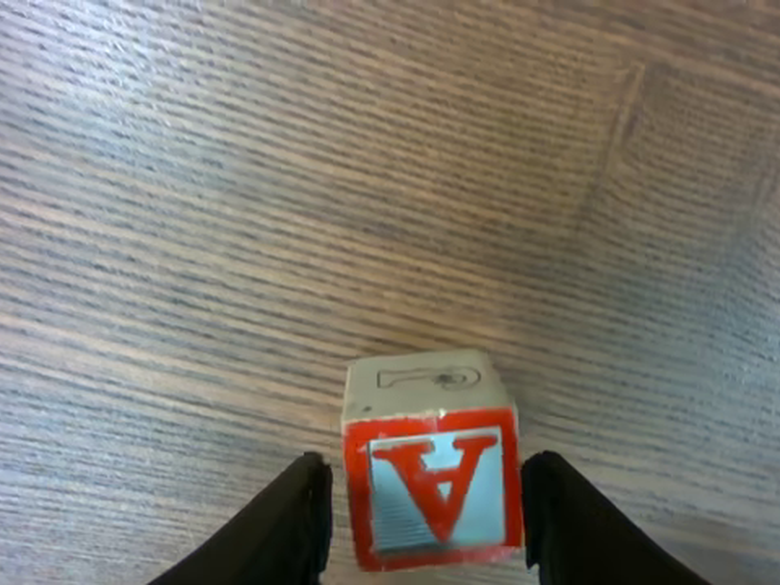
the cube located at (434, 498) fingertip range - 1.3 centimeters
